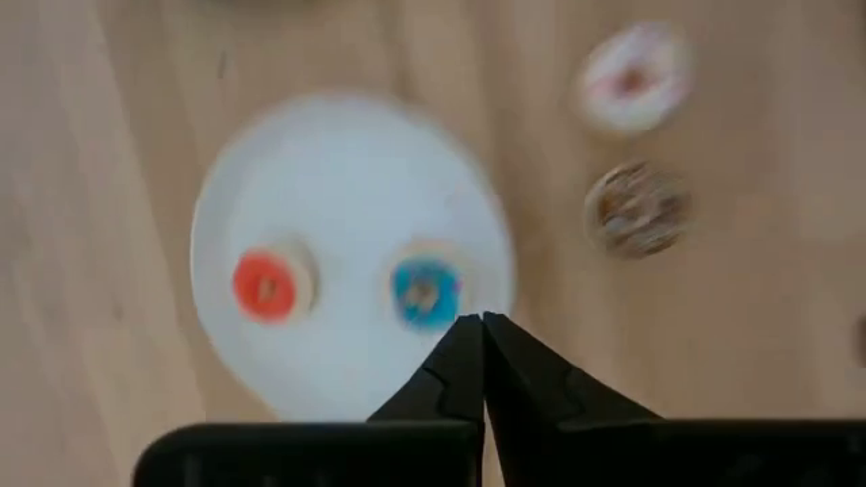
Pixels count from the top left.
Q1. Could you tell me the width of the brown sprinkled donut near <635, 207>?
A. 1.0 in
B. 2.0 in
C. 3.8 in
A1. B. 2.0 in

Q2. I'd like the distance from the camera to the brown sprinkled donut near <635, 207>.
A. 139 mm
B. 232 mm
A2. B. 232 mm

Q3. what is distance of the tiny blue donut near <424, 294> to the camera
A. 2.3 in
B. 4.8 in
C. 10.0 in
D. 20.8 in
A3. C. 10.0 in

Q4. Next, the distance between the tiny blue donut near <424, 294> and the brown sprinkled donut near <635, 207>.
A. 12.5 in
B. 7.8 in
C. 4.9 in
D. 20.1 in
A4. C. 4.9 in

